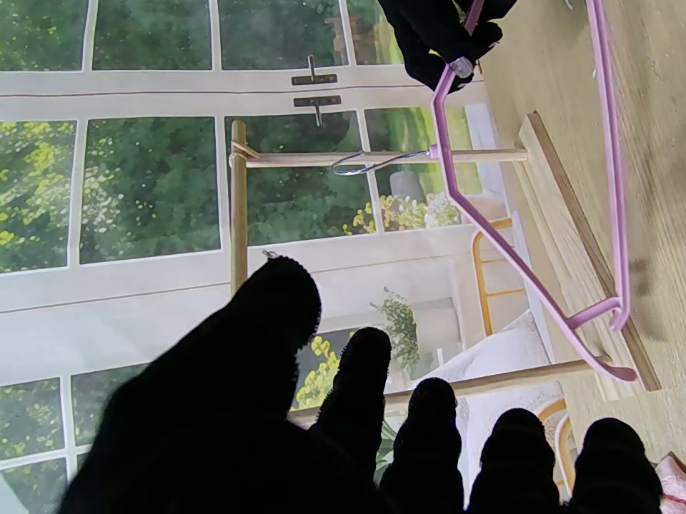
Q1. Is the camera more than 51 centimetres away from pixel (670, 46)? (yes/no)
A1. No.

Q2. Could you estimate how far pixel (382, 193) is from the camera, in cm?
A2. 62.8 centimetres.

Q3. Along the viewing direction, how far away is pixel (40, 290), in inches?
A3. 21.7 inches.

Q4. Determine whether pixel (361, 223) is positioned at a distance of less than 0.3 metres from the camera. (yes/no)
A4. No.

